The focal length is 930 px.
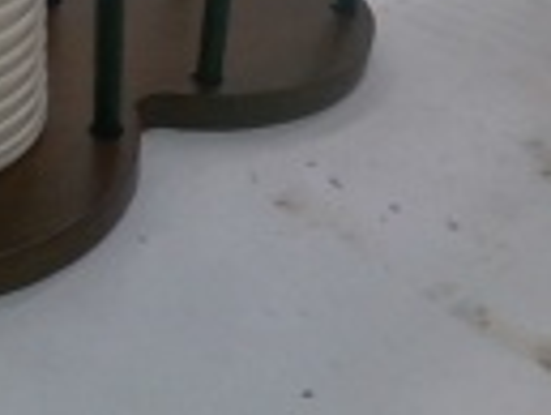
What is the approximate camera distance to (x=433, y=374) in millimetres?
189

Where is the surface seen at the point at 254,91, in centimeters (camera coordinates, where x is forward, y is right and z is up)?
(25.0, -0.6, 3.0)

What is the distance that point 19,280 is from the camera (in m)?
0.190

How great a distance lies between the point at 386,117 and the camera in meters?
0.268

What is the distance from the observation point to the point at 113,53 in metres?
0.212

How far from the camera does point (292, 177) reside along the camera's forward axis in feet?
0.780

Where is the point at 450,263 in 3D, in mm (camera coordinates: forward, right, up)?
(218, 39, -13)

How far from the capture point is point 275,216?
224 millimetres

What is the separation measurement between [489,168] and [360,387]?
0.091 m

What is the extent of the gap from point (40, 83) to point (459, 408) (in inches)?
4.56

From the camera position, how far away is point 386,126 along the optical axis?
0.264 m

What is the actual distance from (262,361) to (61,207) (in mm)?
56

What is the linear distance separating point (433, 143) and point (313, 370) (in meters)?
0.096

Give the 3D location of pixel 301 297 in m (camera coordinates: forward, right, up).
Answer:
(0.201, 0.005, -0.019)

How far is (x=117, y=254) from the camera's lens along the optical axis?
20.5 cm

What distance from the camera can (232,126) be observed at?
9.88 inches

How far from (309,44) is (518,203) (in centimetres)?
7.6
